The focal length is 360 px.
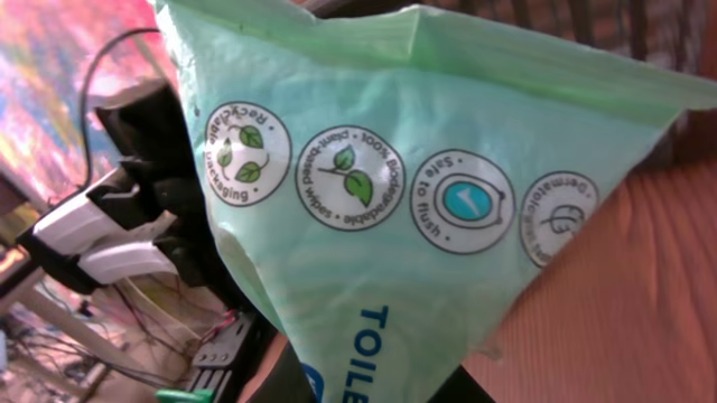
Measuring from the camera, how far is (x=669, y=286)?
269 mm

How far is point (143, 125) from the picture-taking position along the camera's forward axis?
11.59 inches

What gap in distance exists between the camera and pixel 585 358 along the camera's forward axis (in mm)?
259

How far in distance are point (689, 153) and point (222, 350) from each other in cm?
52.8

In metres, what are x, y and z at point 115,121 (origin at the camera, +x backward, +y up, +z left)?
(-0.295, 0.064, 0.196)

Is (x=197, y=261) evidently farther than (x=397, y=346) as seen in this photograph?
Yes

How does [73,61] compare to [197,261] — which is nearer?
[197,261]

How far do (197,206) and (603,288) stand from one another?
1.176ft

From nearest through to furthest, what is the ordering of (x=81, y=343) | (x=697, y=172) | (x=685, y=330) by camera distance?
(x=685, y=330)
(x=697, y=172)
(x=81, y=343)

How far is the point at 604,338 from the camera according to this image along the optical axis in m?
0.264

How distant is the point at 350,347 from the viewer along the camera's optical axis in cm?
6.5

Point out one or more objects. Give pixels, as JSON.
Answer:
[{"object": "pack", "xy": [426, 202]}]

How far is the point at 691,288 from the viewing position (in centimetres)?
26.2

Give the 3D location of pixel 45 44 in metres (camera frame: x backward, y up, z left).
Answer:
(-0.959, 0.415, 0.825)

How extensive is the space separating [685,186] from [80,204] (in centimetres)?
58.6

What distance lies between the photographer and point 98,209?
363 mm

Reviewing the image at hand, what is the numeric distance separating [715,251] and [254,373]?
0.430 meters

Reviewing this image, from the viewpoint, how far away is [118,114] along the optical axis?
28.5 cm
